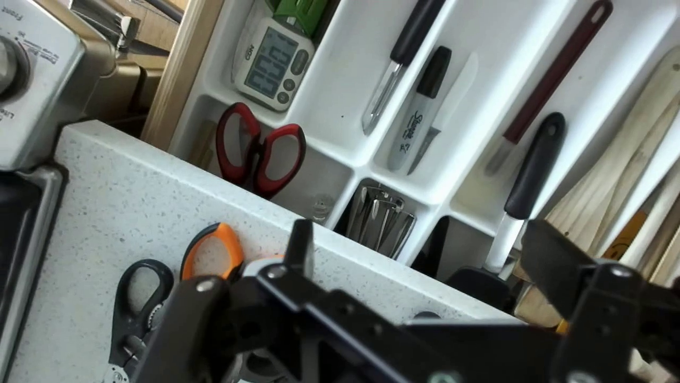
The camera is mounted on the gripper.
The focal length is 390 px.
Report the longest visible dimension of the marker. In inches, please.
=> 5.4
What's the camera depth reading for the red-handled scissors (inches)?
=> 15.9
